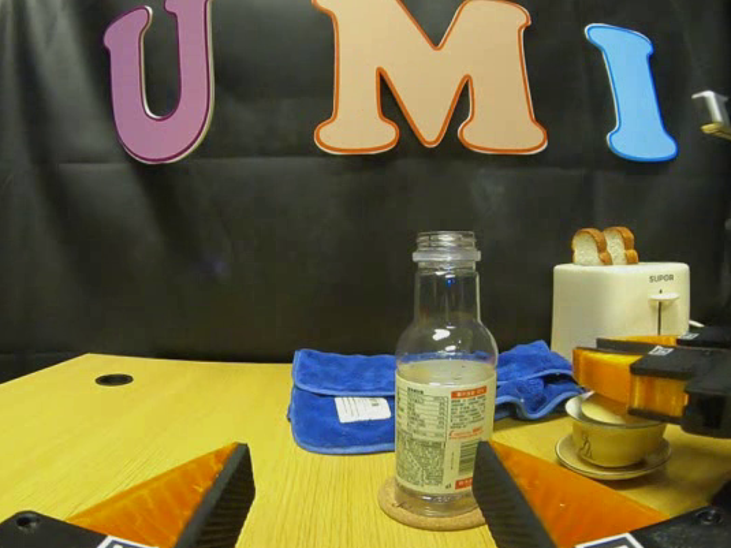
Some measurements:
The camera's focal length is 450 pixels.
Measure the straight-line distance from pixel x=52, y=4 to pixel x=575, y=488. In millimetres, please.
1040 millimeters
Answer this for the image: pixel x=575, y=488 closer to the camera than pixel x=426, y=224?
yep
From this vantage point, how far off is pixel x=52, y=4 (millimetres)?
526 millimeters
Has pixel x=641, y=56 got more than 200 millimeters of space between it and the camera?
yep
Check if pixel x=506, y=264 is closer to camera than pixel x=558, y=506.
nope
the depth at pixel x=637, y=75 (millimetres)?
584 millimeters
